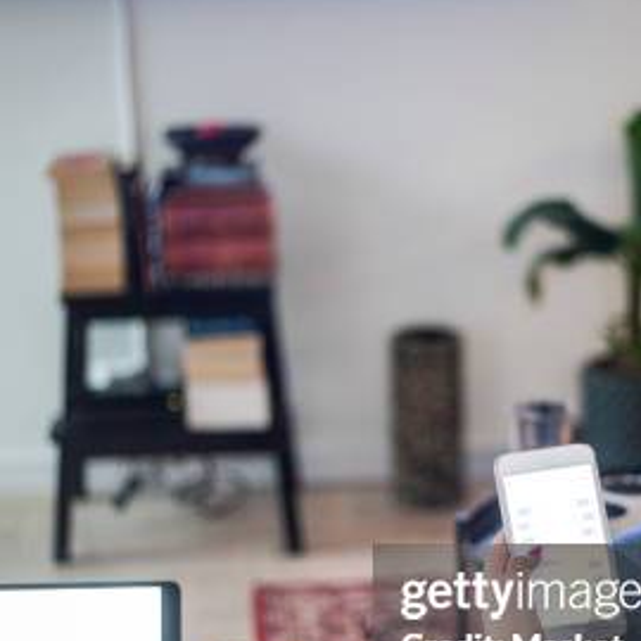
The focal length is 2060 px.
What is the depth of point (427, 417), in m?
4.035
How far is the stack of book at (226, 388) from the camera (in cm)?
375.6
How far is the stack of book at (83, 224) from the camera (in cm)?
367.8
